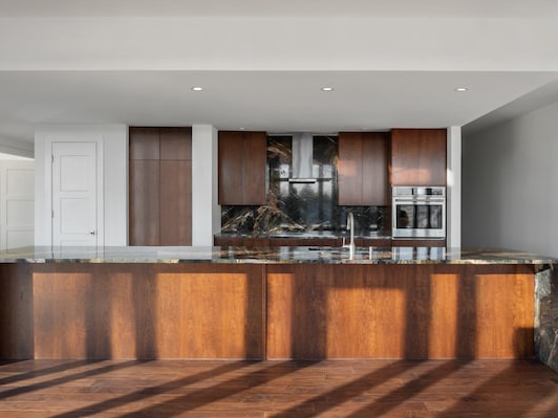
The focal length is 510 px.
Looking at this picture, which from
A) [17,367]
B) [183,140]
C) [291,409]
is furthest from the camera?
[183,140]

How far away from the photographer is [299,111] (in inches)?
212

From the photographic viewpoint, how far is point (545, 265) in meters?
3.77

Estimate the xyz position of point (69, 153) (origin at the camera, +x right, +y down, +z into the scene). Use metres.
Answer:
(-2.63, -0.70, 6.29)

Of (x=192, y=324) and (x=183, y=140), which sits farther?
(x=183, y=140)

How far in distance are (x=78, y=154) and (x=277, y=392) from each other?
439 centimetres

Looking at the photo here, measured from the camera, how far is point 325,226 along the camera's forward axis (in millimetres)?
7404

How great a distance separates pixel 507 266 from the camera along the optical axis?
389cm

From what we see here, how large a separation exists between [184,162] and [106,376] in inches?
139

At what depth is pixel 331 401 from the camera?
3048 millimetres

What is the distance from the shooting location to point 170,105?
16.6 feet

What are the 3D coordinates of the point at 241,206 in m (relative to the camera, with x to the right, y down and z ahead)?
(-0.54, -0.03, 7.28)

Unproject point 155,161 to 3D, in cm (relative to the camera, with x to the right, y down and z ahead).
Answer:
(-160, -61, 651)

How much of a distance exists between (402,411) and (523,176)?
5.38m

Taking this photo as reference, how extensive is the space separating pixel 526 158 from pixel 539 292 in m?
3.94

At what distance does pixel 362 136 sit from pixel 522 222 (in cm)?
261

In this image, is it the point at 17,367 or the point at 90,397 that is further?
the point at 17,367

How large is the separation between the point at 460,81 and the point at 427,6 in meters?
0.80

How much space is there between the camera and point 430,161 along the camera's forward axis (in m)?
6.58

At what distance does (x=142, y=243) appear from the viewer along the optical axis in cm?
650

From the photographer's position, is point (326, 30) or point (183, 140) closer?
point (326, 30)

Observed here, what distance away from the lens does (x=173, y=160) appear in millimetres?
6522

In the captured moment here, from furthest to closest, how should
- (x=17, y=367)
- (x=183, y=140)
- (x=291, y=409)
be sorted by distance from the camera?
(x=183, y=140) → (x=17, y=367) → (x=291, y=409)
